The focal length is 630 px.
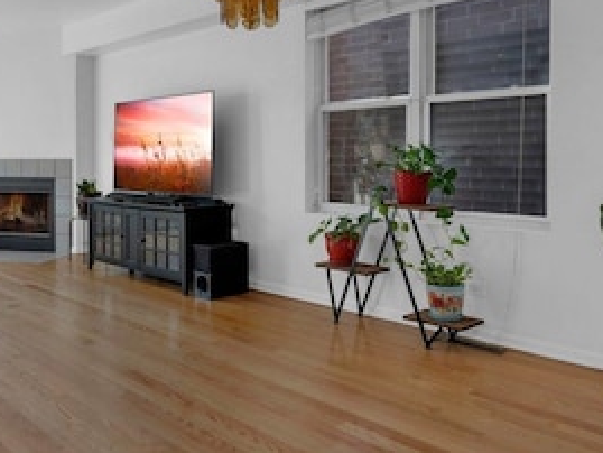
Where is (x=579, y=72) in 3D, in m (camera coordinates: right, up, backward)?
(1.43, 0.81, -3.34)

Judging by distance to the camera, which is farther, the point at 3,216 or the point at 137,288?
the point at 3,216

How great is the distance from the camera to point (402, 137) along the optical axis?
4220mm

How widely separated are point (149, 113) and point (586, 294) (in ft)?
12.5

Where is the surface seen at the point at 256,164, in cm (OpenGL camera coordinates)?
(-38, 51, -507)

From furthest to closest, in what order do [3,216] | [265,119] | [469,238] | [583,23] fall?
[3,216], [265,119], [469,238], [583,23]

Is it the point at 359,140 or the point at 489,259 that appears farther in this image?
the point at 359,140

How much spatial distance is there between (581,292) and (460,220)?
773mm

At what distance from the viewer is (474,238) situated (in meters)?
3.87

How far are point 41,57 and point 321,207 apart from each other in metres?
4.03

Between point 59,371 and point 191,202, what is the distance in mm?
2378

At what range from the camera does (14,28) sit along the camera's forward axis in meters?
6.56

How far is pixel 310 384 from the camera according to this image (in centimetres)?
314

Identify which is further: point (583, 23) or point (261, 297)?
point (261, 297)

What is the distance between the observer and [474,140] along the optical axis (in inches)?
153

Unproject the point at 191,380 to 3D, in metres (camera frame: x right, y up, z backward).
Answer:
(-0.55, -0.74, -3.15)

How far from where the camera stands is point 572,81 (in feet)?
11.1

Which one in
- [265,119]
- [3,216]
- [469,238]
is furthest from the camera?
[3,216]

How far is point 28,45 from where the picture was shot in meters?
6.73

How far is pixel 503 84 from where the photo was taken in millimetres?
3704

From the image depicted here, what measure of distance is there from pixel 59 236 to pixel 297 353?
4.28 m

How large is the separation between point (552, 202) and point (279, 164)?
6.85 ft

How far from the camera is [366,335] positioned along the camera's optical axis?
4001 mm
